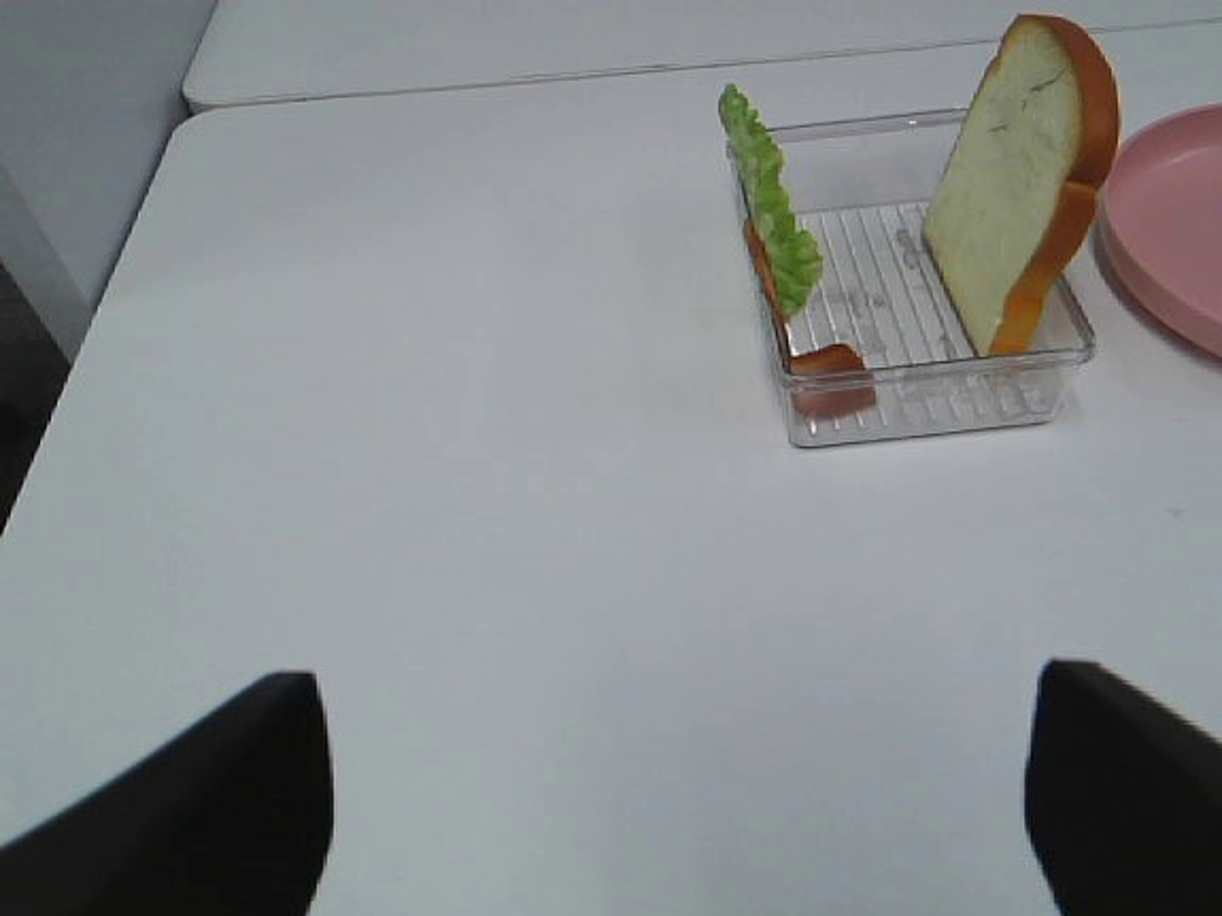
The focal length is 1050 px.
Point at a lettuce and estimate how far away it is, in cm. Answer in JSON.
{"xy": [795, 260], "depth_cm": 49.2}
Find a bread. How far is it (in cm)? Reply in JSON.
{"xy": [1012, 207], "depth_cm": 46.5}
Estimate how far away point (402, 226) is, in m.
0.591
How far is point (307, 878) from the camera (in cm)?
11.3
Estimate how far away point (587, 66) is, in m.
0.694
